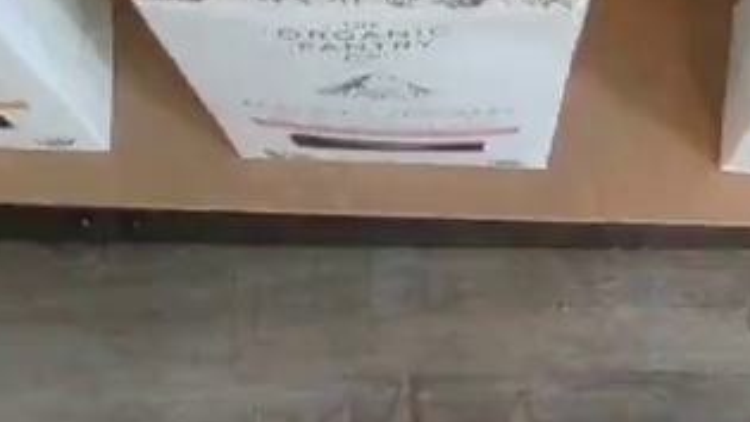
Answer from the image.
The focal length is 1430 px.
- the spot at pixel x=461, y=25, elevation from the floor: 23.8cm
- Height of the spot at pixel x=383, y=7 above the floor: 25.0cm
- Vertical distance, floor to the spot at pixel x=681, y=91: 7.2cm
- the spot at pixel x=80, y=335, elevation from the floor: 0.0cm
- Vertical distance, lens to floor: 61.7cm
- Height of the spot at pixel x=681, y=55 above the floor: 7.3cm
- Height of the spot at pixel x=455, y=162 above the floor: 8.0cm
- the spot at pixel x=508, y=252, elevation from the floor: 0.0cm
